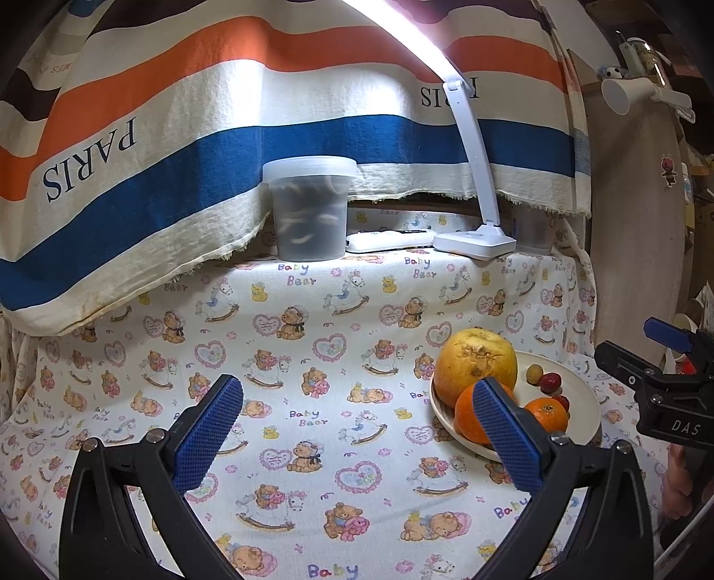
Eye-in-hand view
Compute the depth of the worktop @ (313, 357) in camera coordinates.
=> ~28.9cm
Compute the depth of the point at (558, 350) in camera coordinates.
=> ~33.7cm
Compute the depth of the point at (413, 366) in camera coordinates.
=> ~31.8cm
